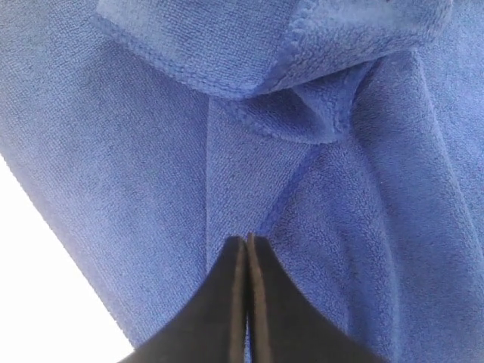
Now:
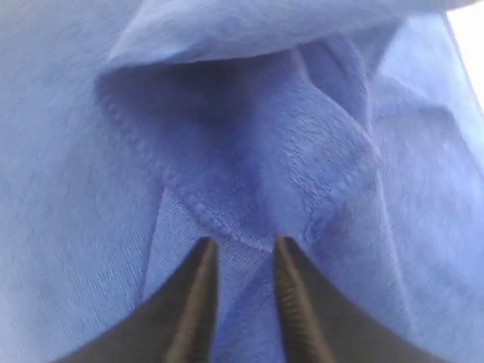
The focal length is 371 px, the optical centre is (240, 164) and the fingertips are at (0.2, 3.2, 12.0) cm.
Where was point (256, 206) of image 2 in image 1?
[293, 107]
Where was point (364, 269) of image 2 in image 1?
[411, 145]
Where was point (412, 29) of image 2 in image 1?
out of view
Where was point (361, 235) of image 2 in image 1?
[400, 115]
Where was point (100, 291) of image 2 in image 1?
[172, 188]
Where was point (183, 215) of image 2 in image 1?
[228, 118]
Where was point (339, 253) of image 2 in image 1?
[383, 136]
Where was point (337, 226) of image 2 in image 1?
[373, 111]
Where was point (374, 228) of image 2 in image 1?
[413, 106]
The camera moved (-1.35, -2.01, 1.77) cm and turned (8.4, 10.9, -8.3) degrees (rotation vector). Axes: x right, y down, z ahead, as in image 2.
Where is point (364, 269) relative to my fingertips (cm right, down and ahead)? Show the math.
Match in image 1: (411, 145)
Lens distortion: small
Corrected for the turn = (411, 145) rotated by (-8.4, -10.9, 8.3) degrees = (330, 218)
Shift in y = 218 - 269 = -51 px
Pixels from centre = 218 - 164 = 54 px
Depth = (focal length * move down - pixels from centre * move ahead) / shift = (371 * (-2.01) - 54 * 1.77) / (-51) = (-745.71 - 95.58) / (-51) = -841.29 / (-51) = 16.5 cm
Right of the camera = (x - centre x) * depth / focal length = (364 - 240) * 16.5 / 371 = 5.5 cm
Down from the camera = (y - centre y) * depth / focal length = (269 - 164) * 16.5 / 371 = 4.7 cm
Offset = (right, down, depth) - fingertips = (5.5, 4.7, 16.5) - (0.2, 3.2, 12.0) = (5.3, 1.5, 4.5) cm
If I closed now, would that point be between the fingertips? no
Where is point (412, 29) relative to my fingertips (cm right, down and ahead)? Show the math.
Match in image 1: out of view, so can't triangulate
Depth by eye ~ 22.5 cm
Right of the camera ~ 10.3 cm
Down from the camera ~ -8.1 cm
Offset = (right, down, depth) - fingertips = (10.3, -8.1, 22.5) - (0.2, 3.2, 12.0) = (10.1, -11.3, 10.5) cm
If I closed now, would that point be between the fingertips? no
